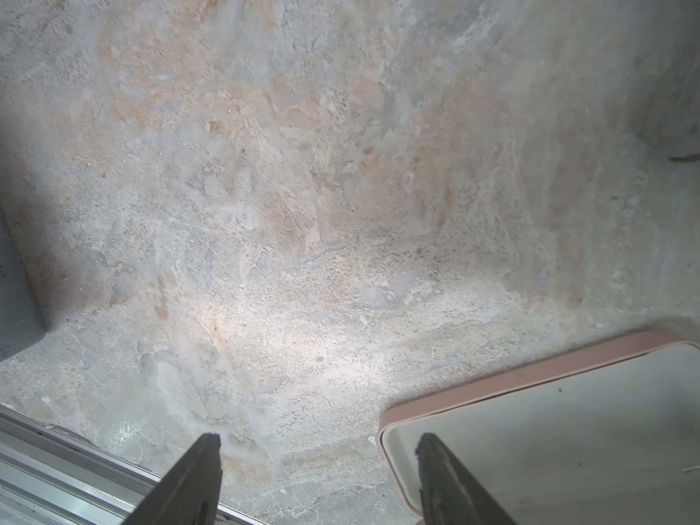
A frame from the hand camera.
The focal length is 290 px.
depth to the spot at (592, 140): 6.3 inches.
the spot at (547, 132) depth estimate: 6.4 inches.
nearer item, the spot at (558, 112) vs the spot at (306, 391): The spot at (558, 112).
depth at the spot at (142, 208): 7.5 inches.
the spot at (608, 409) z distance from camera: 7.0 inches.
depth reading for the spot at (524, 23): 6.1 inches.
